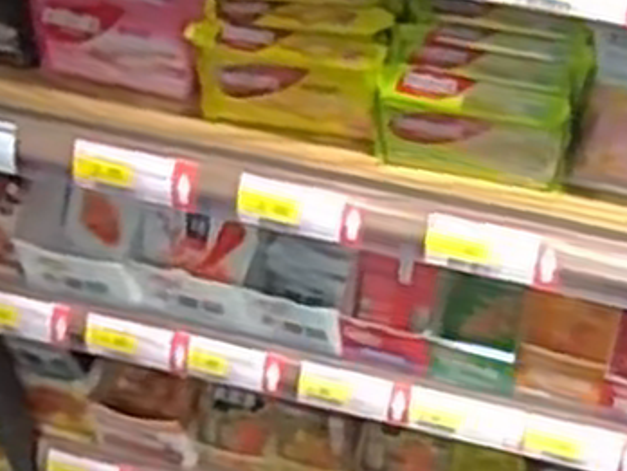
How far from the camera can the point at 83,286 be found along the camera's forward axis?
3.843 feet

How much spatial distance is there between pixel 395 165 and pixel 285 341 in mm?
242

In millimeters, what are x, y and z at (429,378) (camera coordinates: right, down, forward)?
(93, 113, 1098)

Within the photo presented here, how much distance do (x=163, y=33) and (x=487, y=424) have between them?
0.405 m

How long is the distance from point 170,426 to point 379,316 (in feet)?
1.067

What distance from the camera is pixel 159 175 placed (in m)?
1.006

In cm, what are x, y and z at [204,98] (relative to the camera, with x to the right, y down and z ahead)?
(-7.5, -9.6, 96.3)

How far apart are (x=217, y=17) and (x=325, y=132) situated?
109mm

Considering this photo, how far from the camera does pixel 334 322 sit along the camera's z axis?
3.639 ft

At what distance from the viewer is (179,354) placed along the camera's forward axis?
46.11 inches

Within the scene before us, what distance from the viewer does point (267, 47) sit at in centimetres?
91.9

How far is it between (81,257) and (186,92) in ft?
0.753

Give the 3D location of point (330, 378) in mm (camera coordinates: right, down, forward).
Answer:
(15, 116, 1135)

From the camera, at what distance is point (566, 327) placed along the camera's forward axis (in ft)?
3.474

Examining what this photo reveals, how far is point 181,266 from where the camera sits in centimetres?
113.4

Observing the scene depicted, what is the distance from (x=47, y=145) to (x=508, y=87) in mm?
477

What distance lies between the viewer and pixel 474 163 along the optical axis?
91.6cm

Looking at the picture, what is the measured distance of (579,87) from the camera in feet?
2.941
